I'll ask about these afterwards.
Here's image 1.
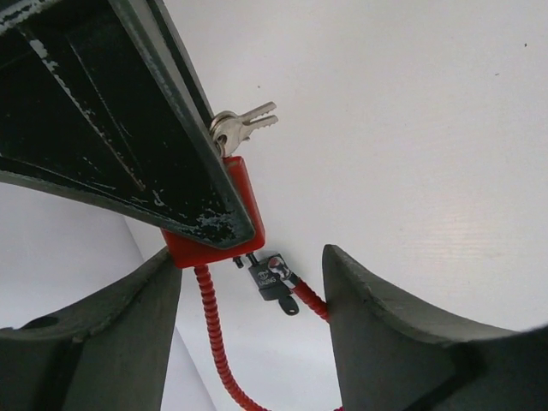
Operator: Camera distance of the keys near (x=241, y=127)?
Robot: The keys near (x=241, y=127) sit about 123 millimeters away.
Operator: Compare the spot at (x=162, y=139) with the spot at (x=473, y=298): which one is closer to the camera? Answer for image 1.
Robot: Closer: the spot at (x=162, y=139)
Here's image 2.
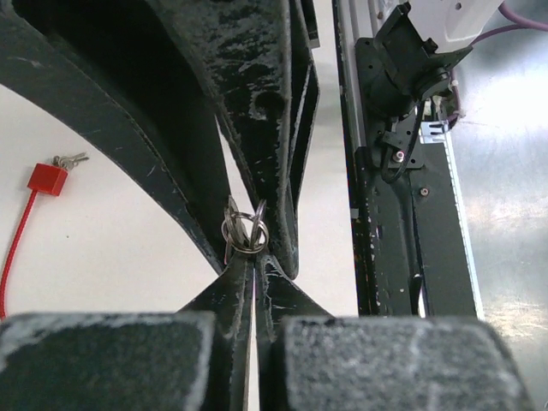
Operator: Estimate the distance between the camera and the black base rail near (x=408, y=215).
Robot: 467 millimeters.
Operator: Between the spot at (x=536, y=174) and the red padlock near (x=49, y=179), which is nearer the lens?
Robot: Going with the red padlock near (x=49, y=179).
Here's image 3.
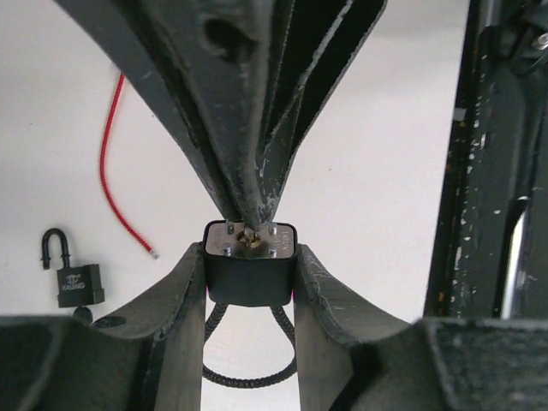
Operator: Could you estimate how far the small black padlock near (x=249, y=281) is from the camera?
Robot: 131 millimeters or so.
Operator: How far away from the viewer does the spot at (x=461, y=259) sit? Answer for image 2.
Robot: Somewhere near 458 millimeters.
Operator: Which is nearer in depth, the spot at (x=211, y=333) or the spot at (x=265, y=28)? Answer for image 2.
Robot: I'd say the spot at (x=211, y=333).
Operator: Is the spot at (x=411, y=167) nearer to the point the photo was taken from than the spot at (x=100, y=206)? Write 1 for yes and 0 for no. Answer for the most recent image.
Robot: 1
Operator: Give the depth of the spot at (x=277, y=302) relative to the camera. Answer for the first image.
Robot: 497 millimeters from the camera.
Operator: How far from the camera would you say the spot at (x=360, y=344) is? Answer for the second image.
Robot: Looks like 33 millimeters.
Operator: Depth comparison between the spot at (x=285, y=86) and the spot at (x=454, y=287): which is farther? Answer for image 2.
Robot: The spot at (x=454, y=287), I'd say.
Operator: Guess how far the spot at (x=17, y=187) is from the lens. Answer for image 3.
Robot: About 473 millimeters.
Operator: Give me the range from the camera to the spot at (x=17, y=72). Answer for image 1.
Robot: It's about 90 millimeters away.
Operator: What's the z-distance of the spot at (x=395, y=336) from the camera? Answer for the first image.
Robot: 77 millimeters.
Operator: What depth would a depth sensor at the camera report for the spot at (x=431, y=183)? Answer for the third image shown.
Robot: It's roughly 391 millimeters from the lens.
